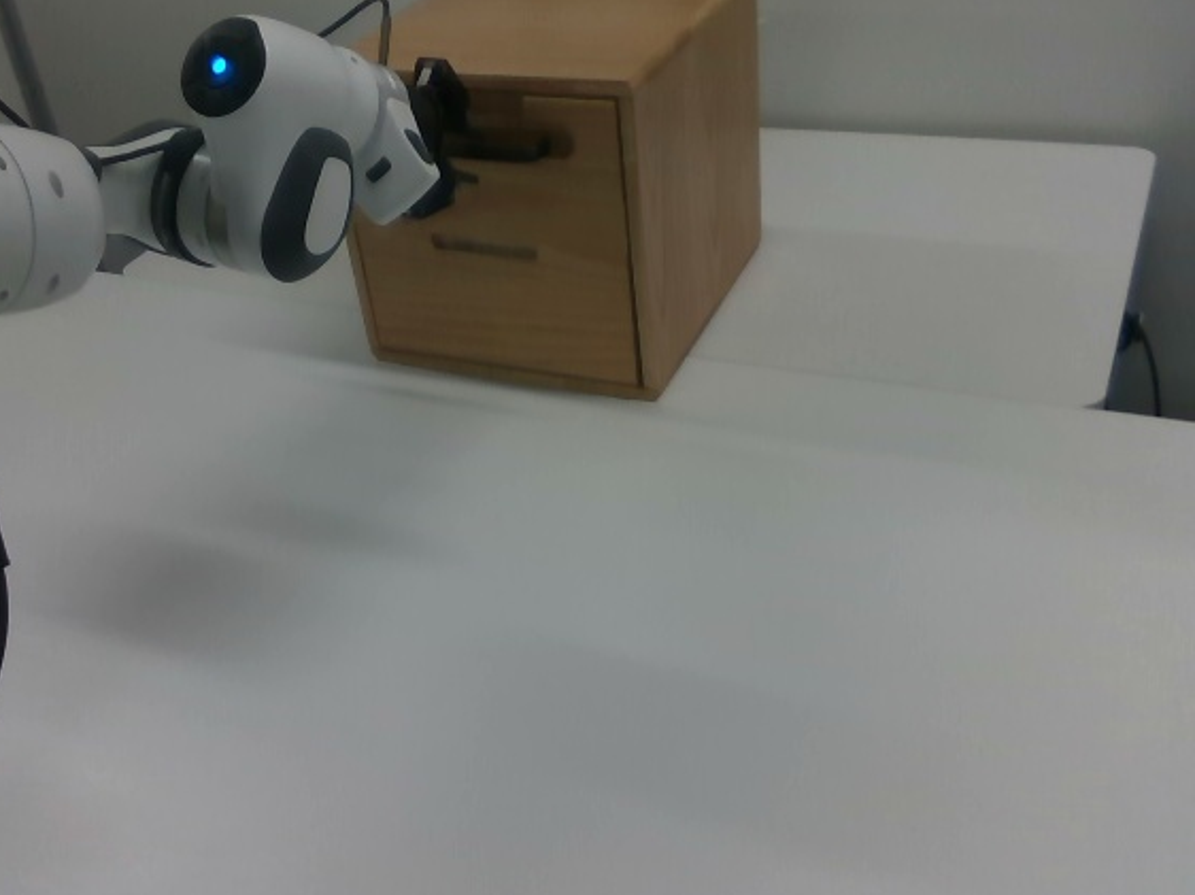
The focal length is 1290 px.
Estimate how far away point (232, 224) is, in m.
0.903
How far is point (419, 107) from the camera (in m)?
1.038
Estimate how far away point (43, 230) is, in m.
0.701
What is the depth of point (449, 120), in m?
1.112
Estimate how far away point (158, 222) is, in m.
0.939
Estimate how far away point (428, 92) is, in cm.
108.6
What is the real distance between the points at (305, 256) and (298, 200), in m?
0.043
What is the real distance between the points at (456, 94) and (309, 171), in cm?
26.5
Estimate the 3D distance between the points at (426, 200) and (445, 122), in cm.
6.9
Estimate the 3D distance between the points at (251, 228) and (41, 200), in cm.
21.3
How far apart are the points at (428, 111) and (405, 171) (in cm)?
9.4
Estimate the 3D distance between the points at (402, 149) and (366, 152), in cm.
2.9
